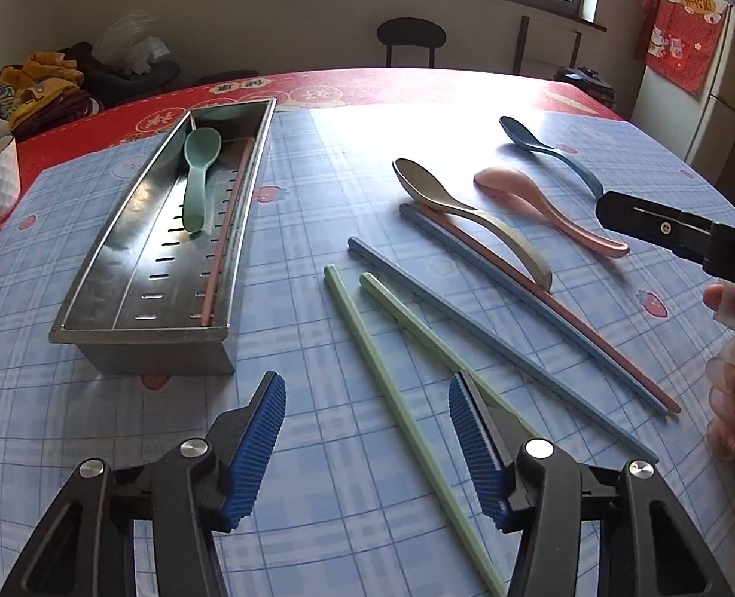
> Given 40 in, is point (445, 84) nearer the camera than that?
Yep
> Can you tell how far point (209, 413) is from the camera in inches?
~6 in
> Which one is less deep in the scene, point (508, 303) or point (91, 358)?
Point (91, 358)
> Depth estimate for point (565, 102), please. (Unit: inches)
~21 in
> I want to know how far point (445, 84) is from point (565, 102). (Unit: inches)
~9 in
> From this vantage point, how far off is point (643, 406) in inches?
~6 in
